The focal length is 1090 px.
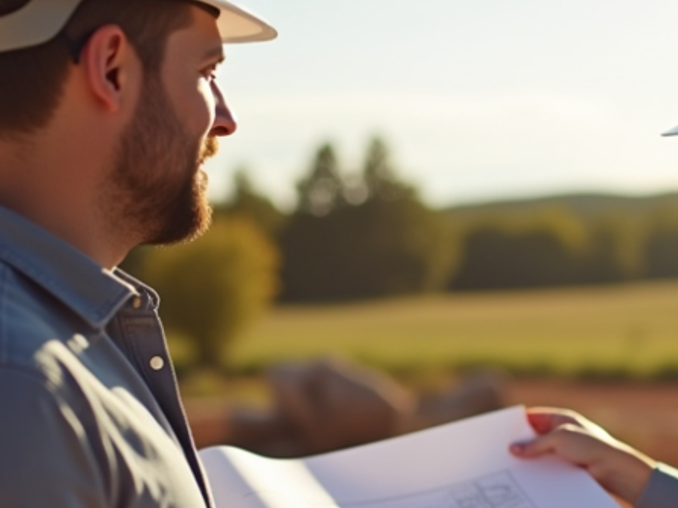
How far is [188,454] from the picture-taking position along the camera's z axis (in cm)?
178

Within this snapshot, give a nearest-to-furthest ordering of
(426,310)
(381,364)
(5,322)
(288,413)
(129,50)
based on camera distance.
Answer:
(5,322) < (129,50) < (288,413) < (381,364) < (426,310)

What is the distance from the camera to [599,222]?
196ft

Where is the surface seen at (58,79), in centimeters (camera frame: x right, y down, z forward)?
(-41, -26, 171)

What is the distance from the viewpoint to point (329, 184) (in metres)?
53.5

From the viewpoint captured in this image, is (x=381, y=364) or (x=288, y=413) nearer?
(x=288, y=413)

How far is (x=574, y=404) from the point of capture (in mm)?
17536

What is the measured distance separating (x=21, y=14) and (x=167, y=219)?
368 millimetres

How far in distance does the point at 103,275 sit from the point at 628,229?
5800 cm

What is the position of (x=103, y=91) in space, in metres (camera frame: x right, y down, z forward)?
(-0.34, -0.24, 1.71)

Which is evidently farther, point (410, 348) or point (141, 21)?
point (410, 348)

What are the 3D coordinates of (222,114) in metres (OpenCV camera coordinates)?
(-0.20, -0.24, 1.99)

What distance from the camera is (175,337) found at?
70.2 feet

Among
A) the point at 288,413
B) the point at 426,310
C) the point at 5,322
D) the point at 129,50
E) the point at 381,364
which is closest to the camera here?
the point at 5,322

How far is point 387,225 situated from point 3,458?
4953 centimetres

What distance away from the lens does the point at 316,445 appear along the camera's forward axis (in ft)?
41.2

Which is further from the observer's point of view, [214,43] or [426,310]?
[426,310]

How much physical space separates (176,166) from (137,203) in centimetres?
9

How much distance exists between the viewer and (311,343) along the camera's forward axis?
27.4m

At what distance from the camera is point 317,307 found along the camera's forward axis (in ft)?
148

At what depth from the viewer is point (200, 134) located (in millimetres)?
1819

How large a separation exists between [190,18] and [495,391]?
11538 mm

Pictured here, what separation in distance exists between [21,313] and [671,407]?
17061 mm
